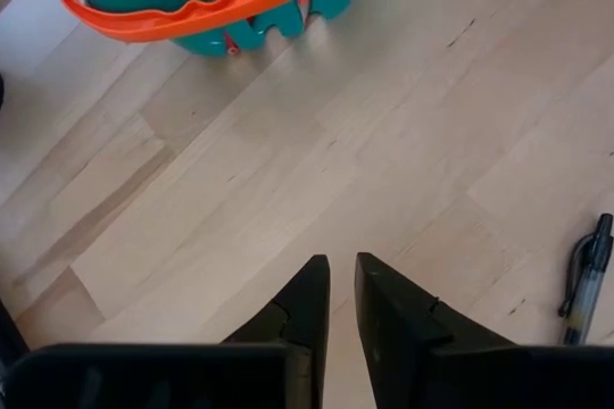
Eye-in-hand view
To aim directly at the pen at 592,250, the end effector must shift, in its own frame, down.
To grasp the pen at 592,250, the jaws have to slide right.
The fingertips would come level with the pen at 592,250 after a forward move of 65 mm.
